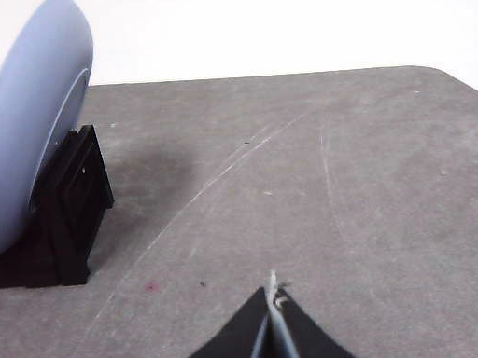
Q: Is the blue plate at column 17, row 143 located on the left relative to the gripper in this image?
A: yes
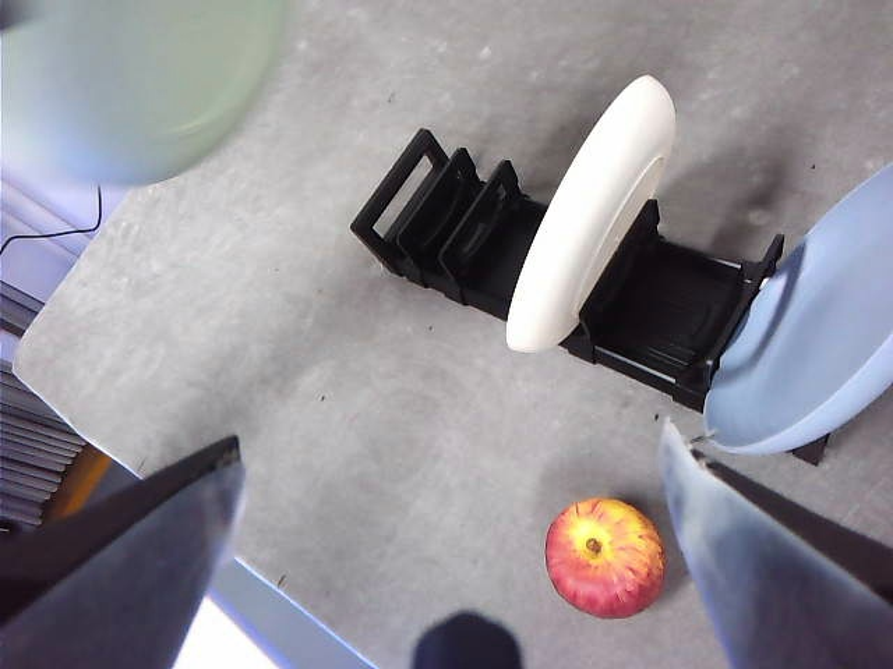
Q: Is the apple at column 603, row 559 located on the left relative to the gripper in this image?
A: no
